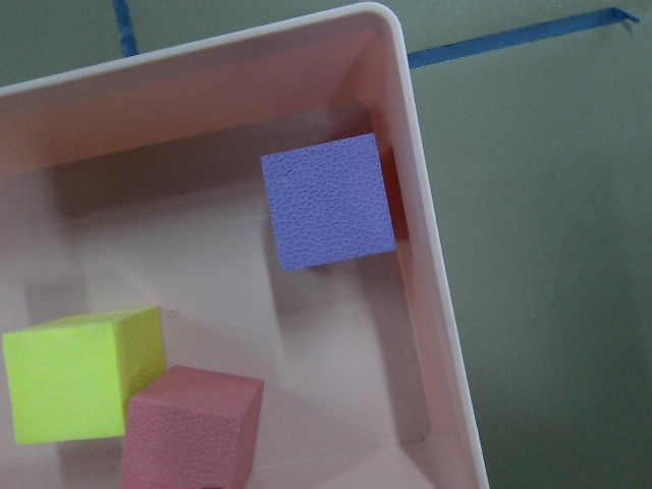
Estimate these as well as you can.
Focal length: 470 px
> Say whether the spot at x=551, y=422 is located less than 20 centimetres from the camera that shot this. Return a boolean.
False
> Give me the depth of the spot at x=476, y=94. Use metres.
Roughly 0.300 metres.
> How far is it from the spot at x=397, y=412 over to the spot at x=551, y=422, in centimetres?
Best guess: 9.7 centimetres.
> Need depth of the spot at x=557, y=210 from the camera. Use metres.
Roughly 0.297 metres from the viewpoint.
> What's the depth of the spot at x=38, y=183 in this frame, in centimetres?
Maybe 31.6 centimetres.
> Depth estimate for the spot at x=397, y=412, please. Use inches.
11.9 inches from the camera.
